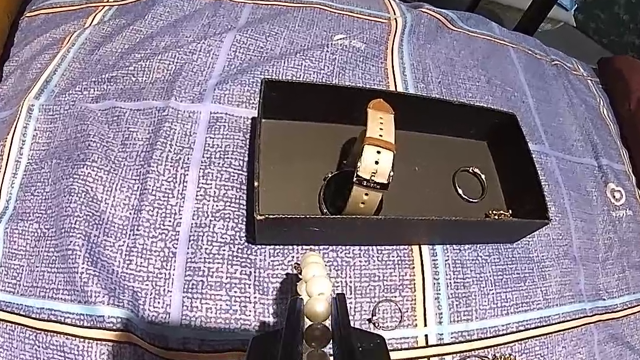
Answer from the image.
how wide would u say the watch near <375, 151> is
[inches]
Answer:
0.8 inches.
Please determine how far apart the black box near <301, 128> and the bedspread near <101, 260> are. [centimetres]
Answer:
16.1 centimetres.
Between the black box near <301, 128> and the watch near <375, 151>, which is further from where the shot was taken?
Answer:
The black box.
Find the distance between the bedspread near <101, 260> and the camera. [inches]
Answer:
7.0 inches.
